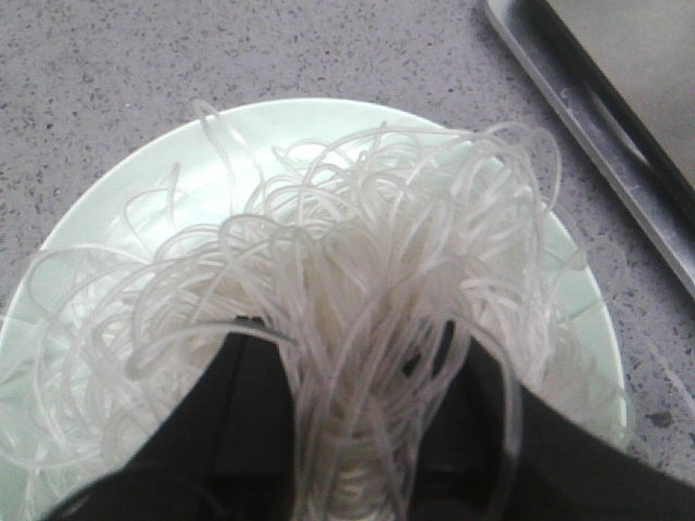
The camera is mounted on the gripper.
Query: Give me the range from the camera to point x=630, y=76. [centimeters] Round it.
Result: Roughly 17 cm.
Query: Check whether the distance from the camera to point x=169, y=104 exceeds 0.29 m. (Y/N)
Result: N.
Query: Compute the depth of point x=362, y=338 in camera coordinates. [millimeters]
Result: Roughly 102 mm.
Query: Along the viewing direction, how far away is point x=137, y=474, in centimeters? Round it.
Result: Roughly 7 cm.
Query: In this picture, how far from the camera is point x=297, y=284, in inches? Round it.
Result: Roughly 5 in.
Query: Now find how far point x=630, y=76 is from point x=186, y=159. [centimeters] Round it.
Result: Roughly 15 cm.
